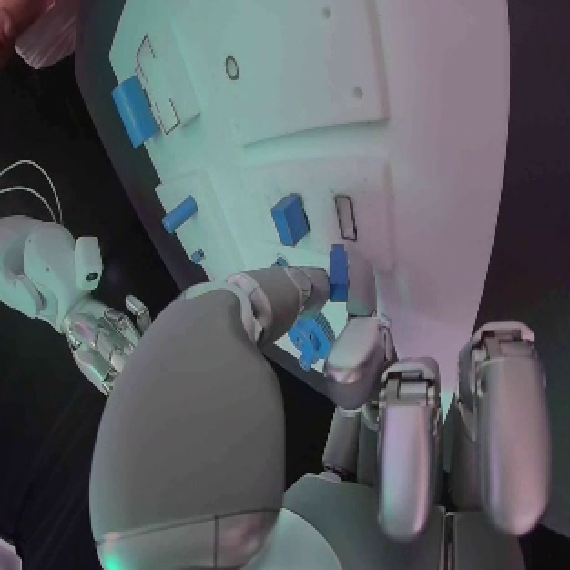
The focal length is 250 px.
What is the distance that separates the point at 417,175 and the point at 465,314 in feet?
0.229

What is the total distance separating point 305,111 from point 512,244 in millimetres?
114

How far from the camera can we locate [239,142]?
0.165 meters

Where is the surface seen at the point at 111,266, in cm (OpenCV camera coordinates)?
(-57.9, -6.9, 71.9)

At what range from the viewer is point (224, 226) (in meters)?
0.259

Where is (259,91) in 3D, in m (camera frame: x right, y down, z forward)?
(-0.016, -0.090, 0.129)

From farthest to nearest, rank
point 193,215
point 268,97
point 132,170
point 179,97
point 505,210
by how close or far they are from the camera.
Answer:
point 132,170, point 193,215, point 179,97, point 268,97, point 505,210

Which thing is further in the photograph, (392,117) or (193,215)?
(193,215)

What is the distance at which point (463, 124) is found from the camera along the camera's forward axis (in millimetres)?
76

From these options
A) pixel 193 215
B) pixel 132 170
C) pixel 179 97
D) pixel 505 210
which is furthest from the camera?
pixel 132 170

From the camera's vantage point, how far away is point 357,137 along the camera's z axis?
0.113 metres

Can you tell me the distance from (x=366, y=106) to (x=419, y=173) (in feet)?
0.113

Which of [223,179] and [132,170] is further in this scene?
[132,170]

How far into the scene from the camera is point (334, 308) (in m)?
0.205

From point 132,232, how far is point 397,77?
2.728ft

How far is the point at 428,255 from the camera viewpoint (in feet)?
0.385

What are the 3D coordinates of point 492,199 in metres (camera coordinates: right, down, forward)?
(0.088, -0.034, 0.081)

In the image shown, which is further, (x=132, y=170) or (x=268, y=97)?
(x=132, y=170)

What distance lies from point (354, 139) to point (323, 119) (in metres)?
0.017

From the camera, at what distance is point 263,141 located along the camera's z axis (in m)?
0.160

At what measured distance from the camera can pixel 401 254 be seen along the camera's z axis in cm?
13.0

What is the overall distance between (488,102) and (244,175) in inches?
6.30

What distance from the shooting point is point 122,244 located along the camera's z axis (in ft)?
2.339
